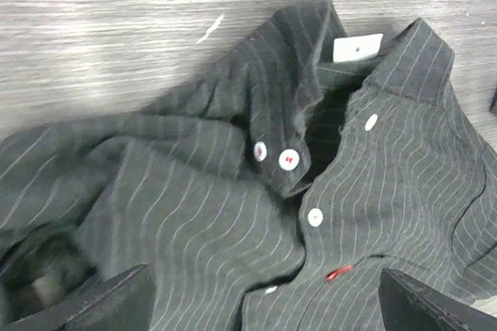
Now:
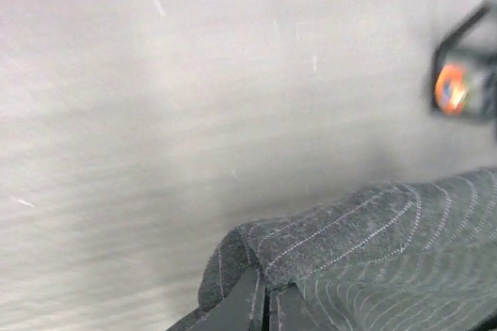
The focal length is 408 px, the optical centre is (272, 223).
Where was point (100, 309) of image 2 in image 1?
[25, 33]
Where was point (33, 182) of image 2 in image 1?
out of view
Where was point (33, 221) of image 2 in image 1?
out of view
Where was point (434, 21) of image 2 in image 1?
out of view
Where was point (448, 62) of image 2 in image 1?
out of view
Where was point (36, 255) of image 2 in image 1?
out of view
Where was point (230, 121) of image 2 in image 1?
out of view
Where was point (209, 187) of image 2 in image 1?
out of view
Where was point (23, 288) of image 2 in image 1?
out of view
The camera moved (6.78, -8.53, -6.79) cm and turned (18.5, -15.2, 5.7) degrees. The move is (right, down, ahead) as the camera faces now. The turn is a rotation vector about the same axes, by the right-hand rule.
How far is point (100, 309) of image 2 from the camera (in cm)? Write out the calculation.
Match in image 1: (25, 33)
Lens distortion: small
Without the rotation = (25, 33) rotated by (-18.5, 15.2, -5.7) degrees = (160, 204)
Disparity in y = 204 - 309 = -105 px
Pixels from centre = 204 - 223 = -19 px
Depth = (focal length * move down - pixels from centre * move ahead) / disparity = (408 * (-8.53) - (-19) * (-6.79)) / (-105) = (-3480.24 - 129.01) / (-105) = -3609.25 / (-105) = 34.4 cm
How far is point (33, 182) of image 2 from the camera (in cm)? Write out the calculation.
Match in image 1: out of view, so can't triangulate
Depth by eye: about 33.6 cm
